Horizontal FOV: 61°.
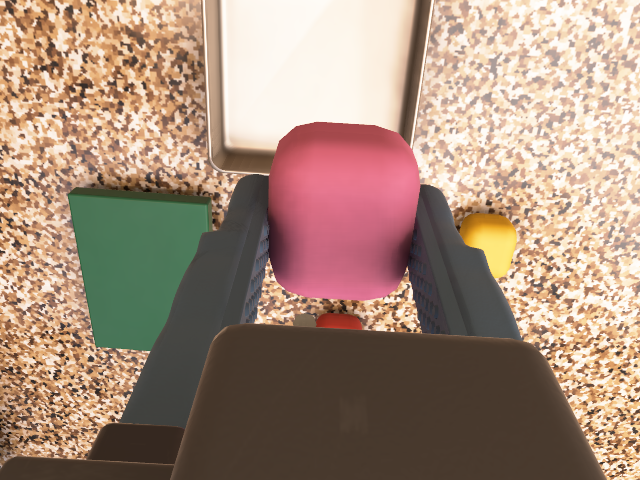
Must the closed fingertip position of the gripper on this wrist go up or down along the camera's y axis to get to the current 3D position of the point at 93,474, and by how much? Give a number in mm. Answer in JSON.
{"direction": "down", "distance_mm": 37}

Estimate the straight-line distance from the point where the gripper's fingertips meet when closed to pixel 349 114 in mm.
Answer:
209

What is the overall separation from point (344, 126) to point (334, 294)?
4.4 centimetres

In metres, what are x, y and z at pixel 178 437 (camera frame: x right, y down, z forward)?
(-0.019, 0.027, 0.075)

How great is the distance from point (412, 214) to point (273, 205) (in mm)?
35

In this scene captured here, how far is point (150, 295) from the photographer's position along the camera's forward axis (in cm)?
42.2

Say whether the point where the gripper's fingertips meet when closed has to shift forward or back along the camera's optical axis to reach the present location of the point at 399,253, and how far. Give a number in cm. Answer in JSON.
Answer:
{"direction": "back", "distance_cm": 2.8}

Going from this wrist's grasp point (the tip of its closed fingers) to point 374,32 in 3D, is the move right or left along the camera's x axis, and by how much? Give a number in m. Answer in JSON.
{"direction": "right", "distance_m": 0.028}

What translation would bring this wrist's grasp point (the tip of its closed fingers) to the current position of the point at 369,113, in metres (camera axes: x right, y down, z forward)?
(0.027, -0.073, 0.195)

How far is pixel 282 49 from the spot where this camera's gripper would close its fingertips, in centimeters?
21.1

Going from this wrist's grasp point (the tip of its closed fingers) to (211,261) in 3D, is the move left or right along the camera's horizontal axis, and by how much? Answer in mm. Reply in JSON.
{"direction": "left", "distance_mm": 30}

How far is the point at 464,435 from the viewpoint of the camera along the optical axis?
0.133 feet

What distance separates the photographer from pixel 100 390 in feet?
1.662

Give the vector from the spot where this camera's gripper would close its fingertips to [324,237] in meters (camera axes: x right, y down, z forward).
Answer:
(-0.005, 0.010, -0.033)

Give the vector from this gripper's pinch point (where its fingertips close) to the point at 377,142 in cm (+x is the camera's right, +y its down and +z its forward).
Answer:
(0.8, -1.3, -3.4)

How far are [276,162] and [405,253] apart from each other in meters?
0.041

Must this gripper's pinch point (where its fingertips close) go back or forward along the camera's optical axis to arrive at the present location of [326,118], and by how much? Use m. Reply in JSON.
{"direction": "forward", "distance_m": 0.198}

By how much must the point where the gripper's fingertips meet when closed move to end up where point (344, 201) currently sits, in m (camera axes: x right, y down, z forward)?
(0.000, 0.002, -0.038)

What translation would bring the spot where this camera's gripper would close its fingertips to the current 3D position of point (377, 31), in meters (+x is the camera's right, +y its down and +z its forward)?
(0.030, -0.118, 0.169)

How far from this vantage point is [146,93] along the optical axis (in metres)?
0.369
